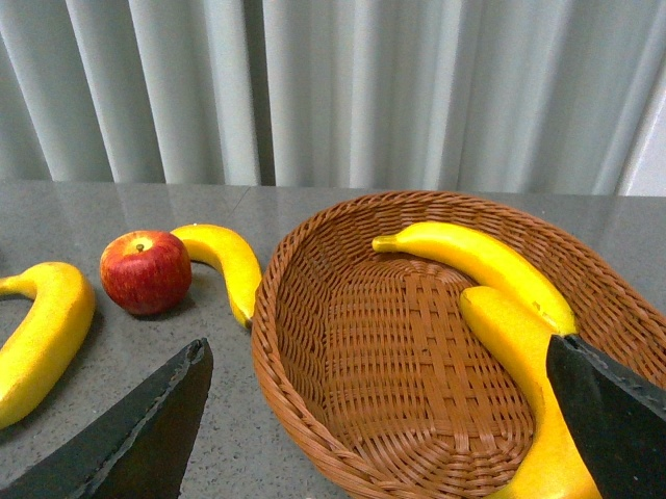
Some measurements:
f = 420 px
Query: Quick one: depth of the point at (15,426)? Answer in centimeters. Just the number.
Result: 26.1
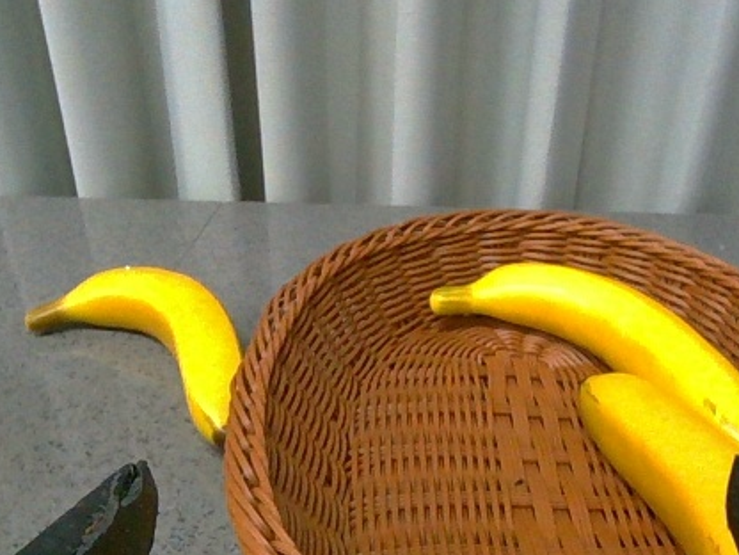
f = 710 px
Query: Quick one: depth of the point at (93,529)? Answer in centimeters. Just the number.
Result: 8.1
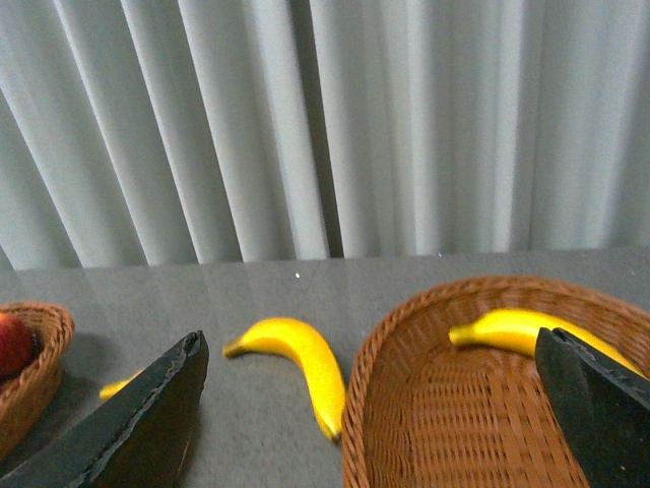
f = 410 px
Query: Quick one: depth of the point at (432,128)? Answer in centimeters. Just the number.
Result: 53.9
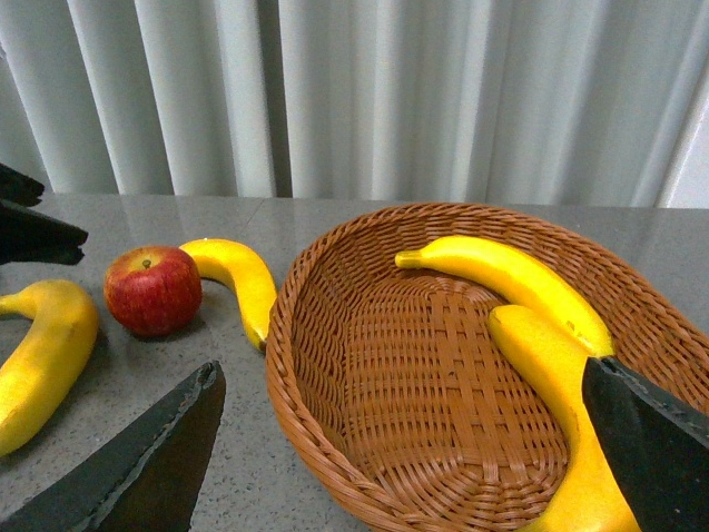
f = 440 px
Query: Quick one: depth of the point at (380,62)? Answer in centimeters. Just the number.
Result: 54.8
